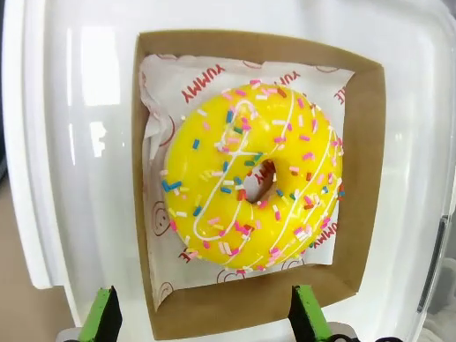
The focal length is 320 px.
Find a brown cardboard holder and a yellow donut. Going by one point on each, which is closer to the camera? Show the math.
Brown cardboard holder: at (243, 303), depth ≈ 17.3 cm
Yellow donut: at (257, 122), depth ≈ 12.7 cm
Comparison: 12.7 < 17.3
Closer to the camera: yellow donut
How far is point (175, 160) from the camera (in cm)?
13.1
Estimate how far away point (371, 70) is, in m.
0.156
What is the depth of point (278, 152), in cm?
13.6
